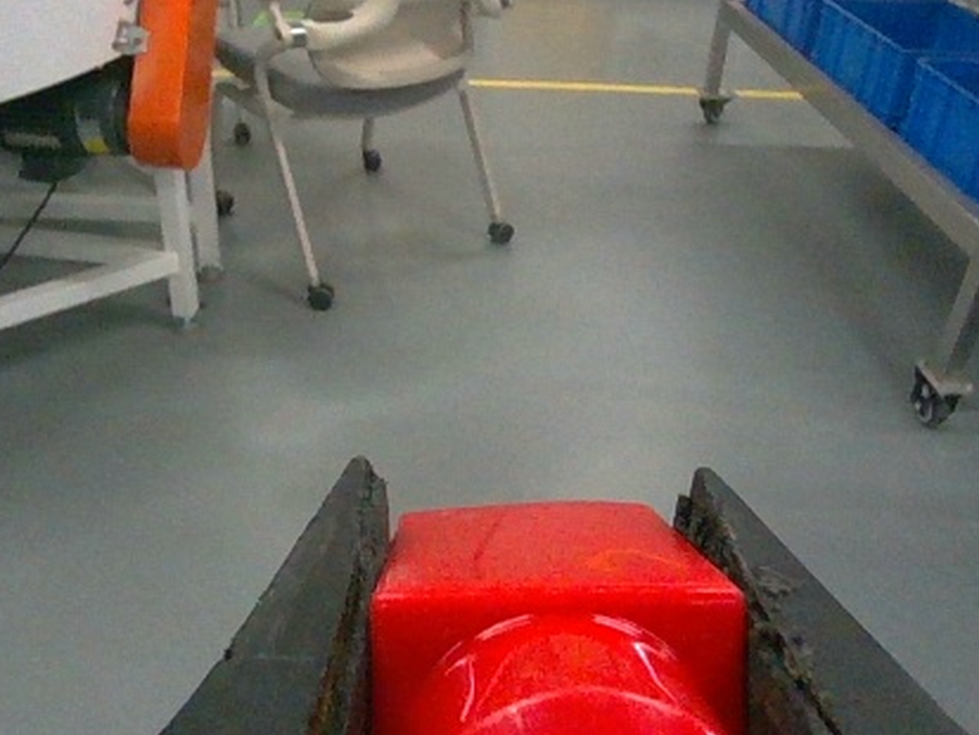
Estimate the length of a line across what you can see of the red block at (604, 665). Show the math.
Actual span ~ 3.1 cm
Endpoints: (373, 665), (745, 665)
Apparent span = 745 - 373 = 372 px
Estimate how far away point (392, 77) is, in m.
1.868
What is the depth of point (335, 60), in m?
1.803
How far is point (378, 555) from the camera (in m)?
0.095
